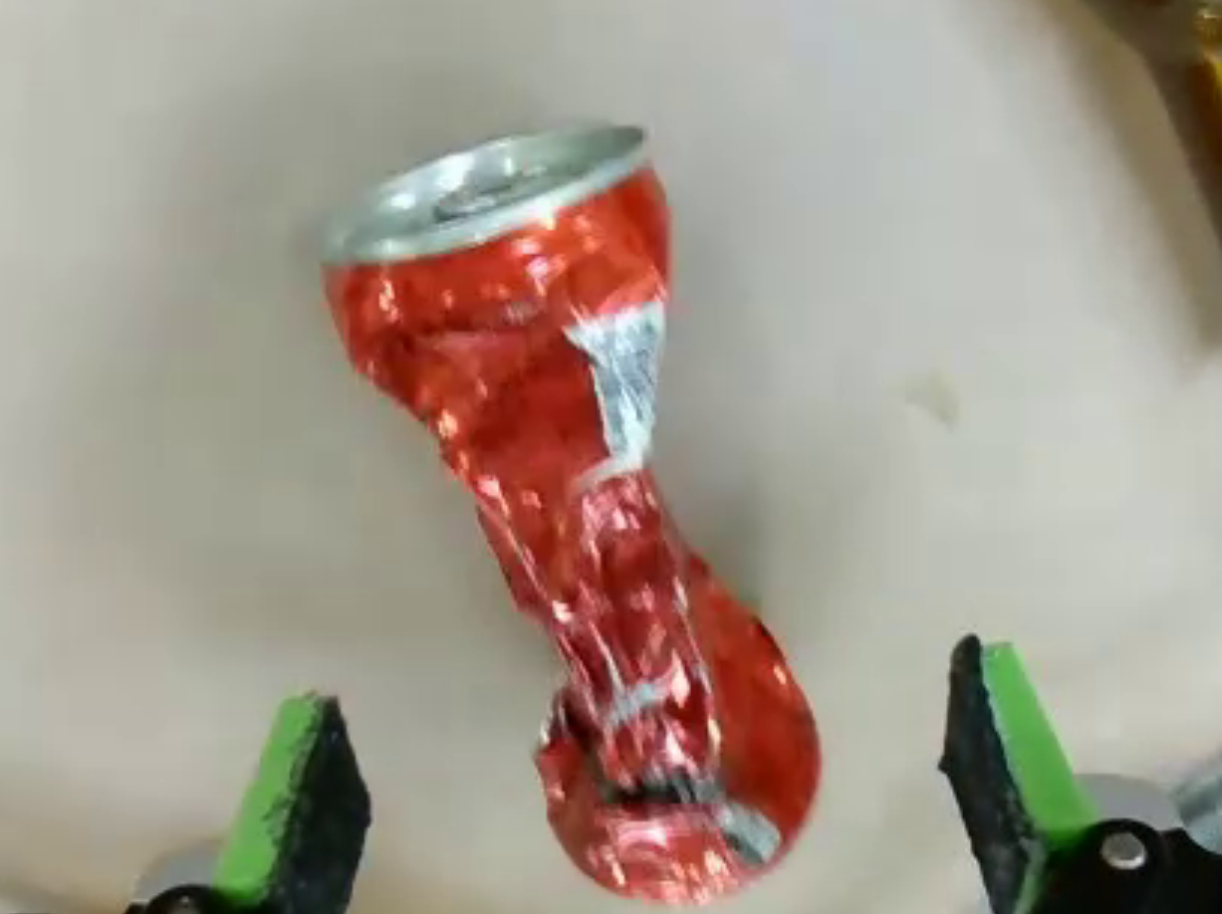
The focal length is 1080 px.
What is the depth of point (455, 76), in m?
0.17
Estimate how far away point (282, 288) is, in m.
0.18
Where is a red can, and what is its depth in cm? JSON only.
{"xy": [566, 503], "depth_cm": 14.9}
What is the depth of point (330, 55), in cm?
16.8
